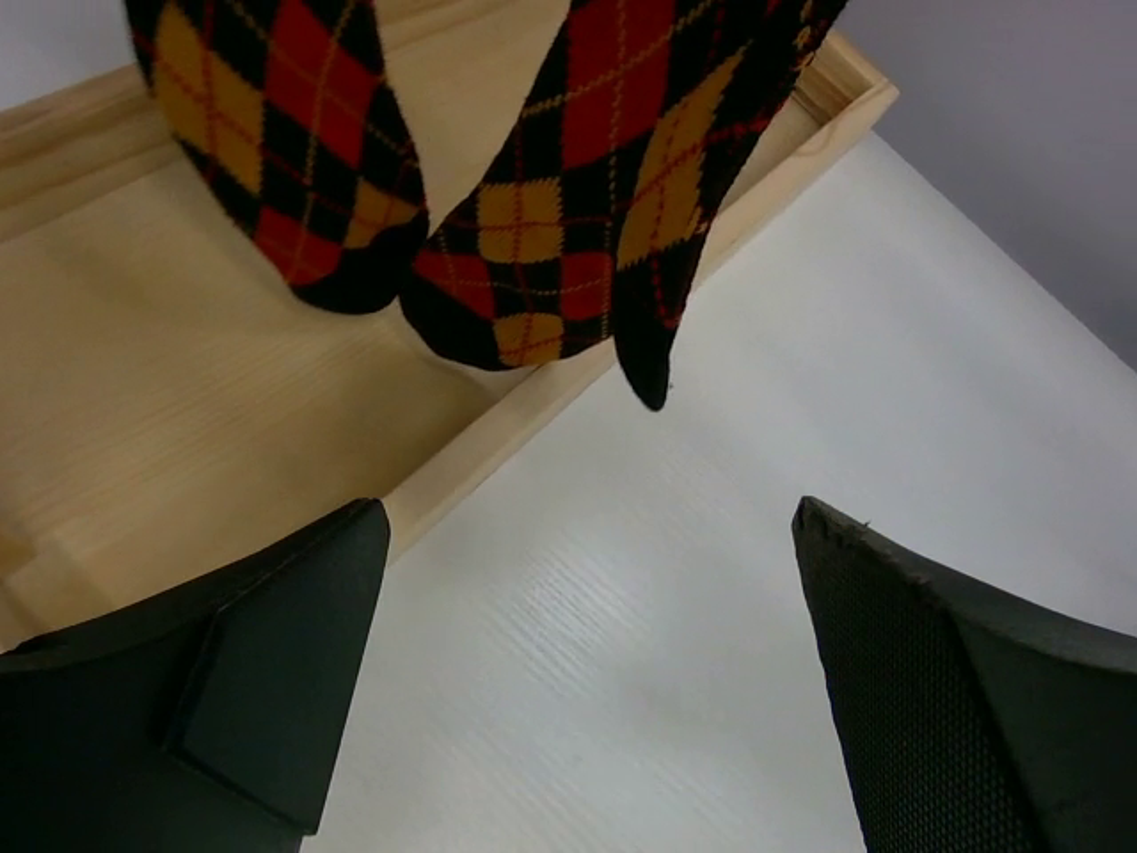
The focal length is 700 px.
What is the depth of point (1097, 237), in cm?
51.7
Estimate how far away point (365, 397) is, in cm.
32.4
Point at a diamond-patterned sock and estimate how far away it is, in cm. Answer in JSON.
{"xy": [270, 89], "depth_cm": 21.4}
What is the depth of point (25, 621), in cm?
24.6
